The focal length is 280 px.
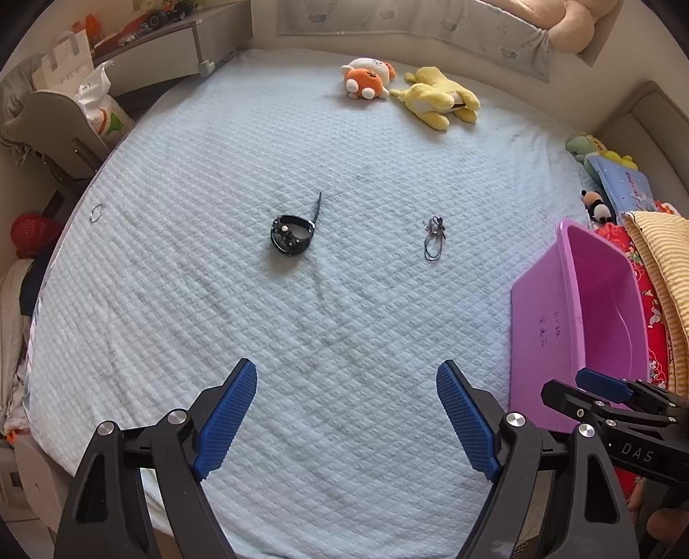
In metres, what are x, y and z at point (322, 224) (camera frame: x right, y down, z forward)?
(-0.039, -0.095, 0.471)

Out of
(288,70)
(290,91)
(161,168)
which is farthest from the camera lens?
(288,70)

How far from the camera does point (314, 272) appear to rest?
427 mm

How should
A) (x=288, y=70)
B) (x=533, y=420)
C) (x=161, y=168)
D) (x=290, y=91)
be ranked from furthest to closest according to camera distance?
(x=288, y=70), (x=290, y=91), (x=161, y=168), (x=533, y=420)

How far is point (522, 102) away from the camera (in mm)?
843

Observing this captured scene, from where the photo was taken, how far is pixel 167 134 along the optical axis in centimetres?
54.9

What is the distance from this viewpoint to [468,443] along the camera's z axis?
82 mm

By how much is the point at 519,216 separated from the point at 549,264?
0.255 m

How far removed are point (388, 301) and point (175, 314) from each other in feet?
1.123

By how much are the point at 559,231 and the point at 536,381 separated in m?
0.222

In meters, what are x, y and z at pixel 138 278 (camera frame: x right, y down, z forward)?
(-0.373, -0.006, 0.396)

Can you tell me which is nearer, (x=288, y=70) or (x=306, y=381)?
(x=306, y=381)

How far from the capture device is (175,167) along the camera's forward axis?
0.501 m

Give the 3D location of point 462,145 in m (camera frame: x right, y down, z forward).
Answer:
(0.311, -0.360, 0.618)

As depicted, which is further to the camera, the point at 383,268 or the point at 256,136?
the point at 256,136

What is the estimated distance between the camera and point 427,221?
1.632 feet

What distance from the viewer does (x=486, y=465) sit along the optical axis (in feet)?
0.210

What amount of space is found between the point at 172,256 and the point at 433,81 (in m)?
0.869

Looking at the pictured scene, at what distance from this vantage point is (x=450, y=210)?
0.514 metres

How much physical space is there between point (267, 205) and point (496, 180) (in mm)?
542

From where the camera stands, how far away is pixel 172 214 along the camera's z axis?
0.451 m

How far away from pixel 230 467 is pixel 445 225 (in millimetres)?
550

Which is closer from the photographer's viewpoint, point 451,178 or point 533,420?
point 533,420
